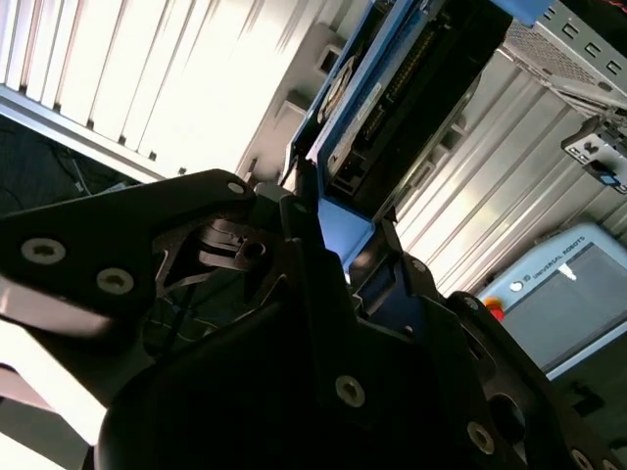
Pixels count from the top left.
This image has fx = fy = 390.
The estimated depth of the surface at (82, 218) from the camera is 7.5 centimeters.
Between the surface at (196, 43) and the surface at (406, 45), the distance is 36.1 centimeters.
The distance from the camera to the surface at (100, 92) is 44.5 centimeters.
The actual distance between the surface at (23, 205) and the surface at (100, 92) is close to 125.3 centimeters.
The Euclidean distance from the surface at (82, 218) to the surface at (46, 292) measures 1.9 centimeters.
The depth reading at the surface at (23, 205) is 139.9 centimeters.
